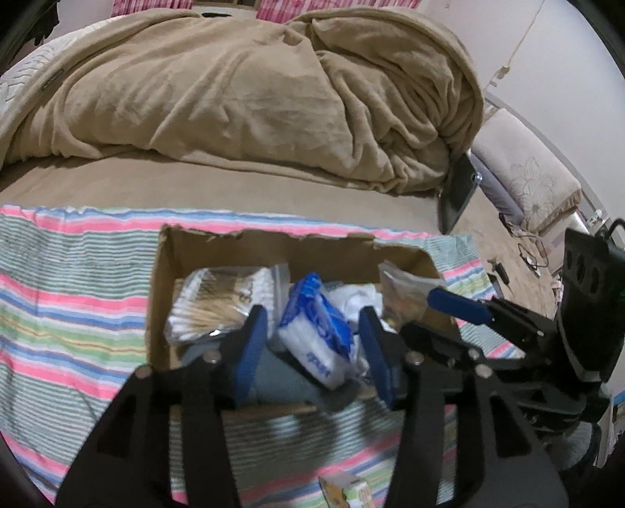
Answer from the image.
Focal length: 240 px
| distance camera to the point at column 154, row 355 | 112 millimeters |
| distance camera to the blue tissue pack at column 316, row 331 | 127 millimeters |
| distance camera to the open cardboard box at column 273, row 239 | 183 millimeters |
| distance camera to the heaped beige blanket at column 254, row 97 | 291 millimeters |
